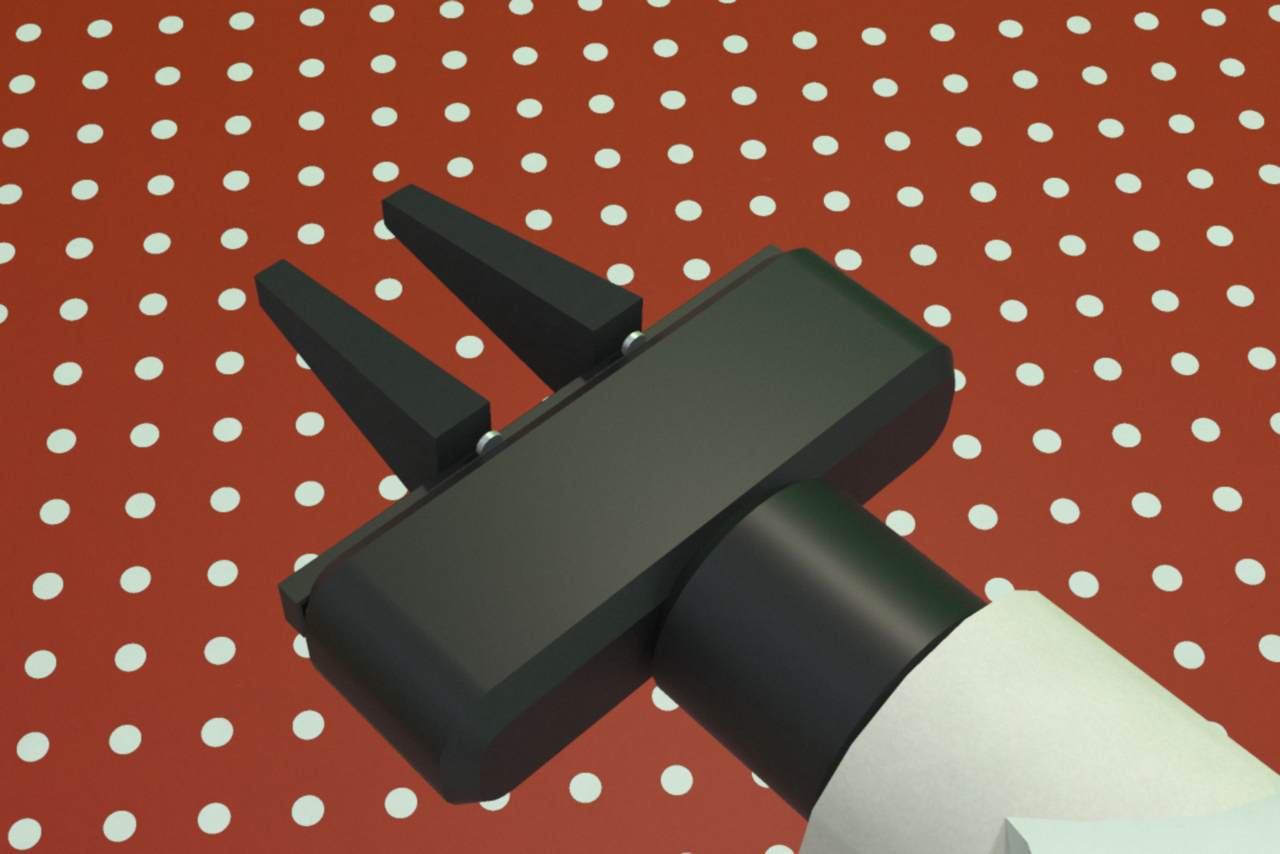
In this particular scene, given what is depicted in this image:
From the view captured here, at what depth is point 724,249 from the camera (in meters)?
1.345

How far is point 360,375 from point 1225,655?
37.82 inches

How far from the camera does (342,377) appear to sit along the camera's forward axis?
0.331 meters

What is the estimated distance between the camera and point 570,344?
33.3cm

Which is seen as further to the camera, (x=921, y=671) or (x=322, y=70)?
(x=322, y=70)

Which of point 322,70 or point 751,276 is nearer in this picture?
point 751,276

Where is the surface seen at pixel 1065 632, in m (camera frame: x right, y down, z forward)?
(0.063, 0.031, 0.272)

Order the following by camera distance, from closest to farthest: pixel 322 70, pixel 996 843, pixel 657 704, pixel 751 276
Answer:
pixel 996 843 → pixel 751 276 → pixel 657 704 → pixel 322 70

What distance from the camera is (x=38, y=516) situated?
3.973 ft

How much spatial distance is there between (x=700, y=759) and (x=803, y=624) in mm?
866

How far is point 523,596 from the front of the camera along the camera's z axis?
0.938 ft

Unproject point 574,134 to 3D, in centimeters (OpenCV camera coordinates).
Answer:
(-5.0, -22.5, 140.4)

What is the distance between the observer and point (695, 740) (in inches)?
44.56

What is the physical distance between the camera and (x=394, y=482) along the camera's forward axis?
123.0cm

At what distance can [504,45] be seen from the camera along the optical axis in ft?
4.771

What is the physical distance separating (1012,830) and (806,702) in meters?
0.038

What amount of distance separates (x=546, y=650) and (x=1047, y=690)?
7.5 centimetres

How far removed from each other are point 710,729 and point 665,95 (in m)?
1.176

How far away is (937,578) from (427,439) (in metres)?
0.089

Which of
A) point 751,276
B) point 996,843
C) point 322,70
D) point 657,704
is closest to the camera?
point 996,843

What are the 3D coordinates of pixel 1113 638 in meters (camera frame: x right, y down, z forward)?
(0.305, 0.136, 1.175)

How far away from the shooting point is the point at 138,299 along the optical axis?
1310 millimetres
